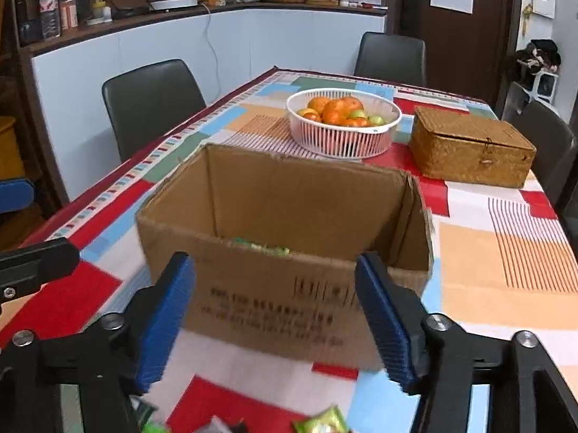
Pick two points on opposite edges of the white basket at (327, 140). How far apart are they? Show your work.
True size: about 21.1 cm
Opposite edges: (288, 117), (393, 129)
Apparent size = sqrt((393 - 288)^2 + (129 - 117)^2) = 106 px
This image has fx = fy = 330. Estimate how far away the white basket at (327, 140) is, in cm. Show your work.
Distance = focal length * true size / apparent size = 330 * 21.1 / 106 = 65.7 cm
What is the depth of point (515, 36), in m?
1.68
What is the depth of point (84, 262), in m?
0.39
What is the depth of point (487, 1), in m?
1.78
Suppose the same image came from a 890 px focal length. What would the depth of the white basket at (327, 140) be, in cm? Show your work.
Distance = focal length * true size / apparent size = 890 * 21.1 / 106 = 177.2 cm
